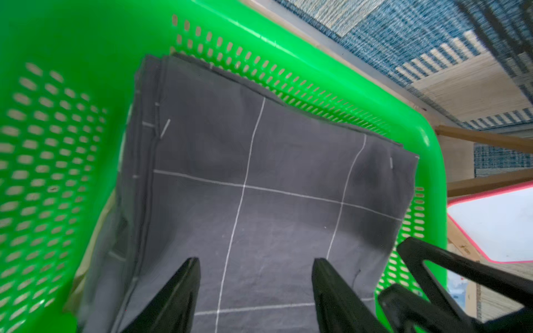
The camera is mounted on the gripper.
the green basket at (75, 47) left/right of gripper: Left
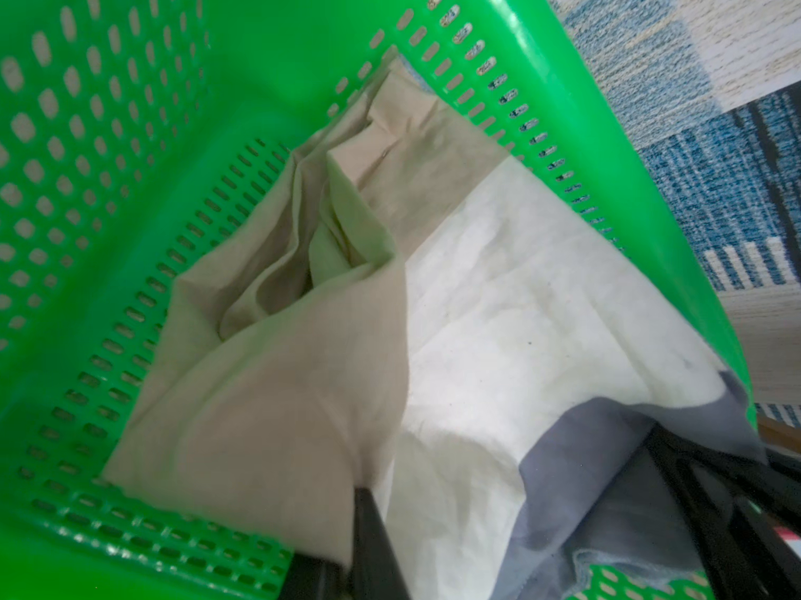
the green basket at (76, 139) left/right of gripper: Left
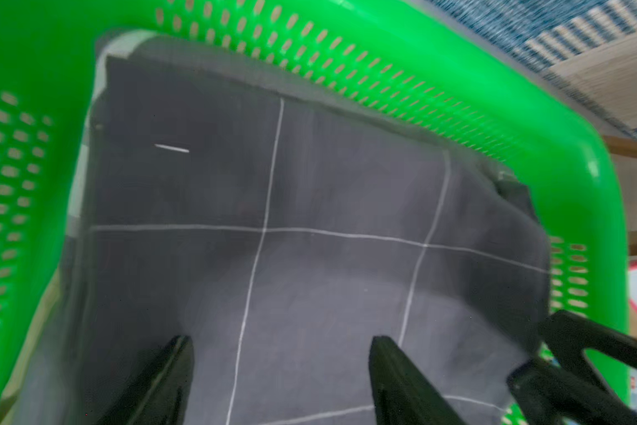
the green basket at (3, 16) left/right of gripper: Left
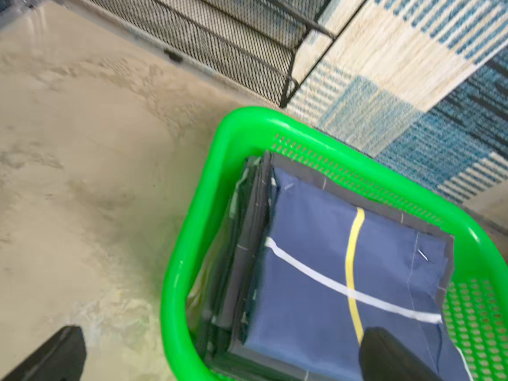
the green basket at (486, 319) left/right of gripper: Right
